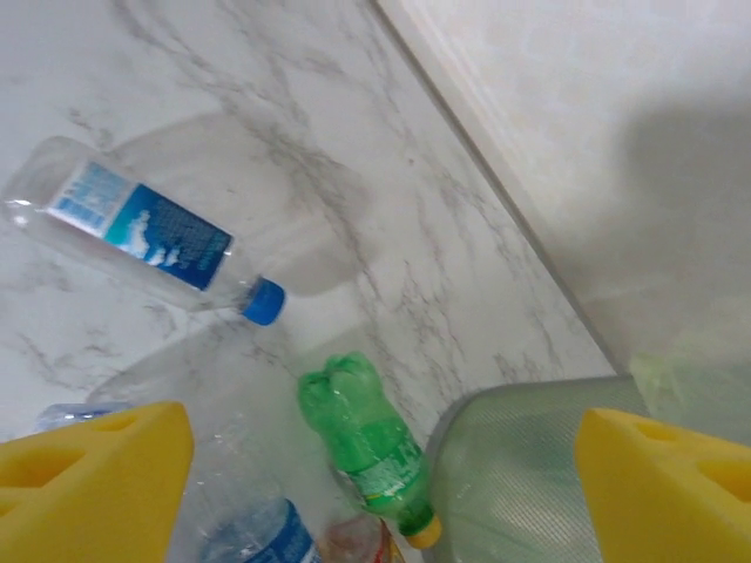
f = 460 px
**Is the width of the blue cap at (x=266, y=296) shorter than 1 cm? Format: JSON**
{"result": false}

**Within the camera frame, is the green bottle situated up or down from the blue cap at (x=266, y=296)? Format: JSON**
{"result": "down"}

